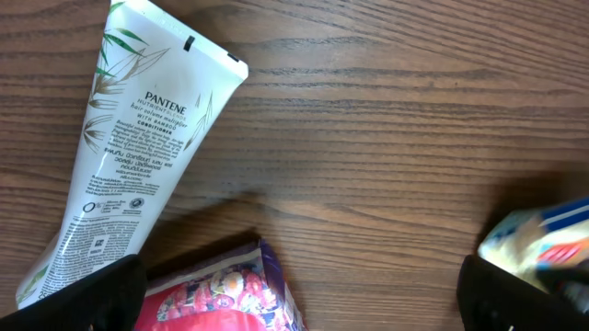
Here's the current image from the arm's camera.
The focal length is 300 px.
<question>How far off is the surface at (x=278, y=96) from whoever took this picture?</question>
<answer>~0.20 m</answer>
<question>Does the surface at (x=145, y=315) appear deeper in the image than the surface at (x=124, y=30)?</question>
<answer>yes</answer>
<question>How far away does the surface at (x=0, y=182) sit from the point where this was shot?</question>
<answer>~0.19 m</answer>
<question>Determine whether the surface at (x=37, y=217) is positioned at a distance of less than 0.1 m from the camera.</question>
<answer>no</answer>
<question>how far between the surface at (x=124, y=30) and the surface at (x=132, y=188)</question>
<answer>~0.08 m</answer>
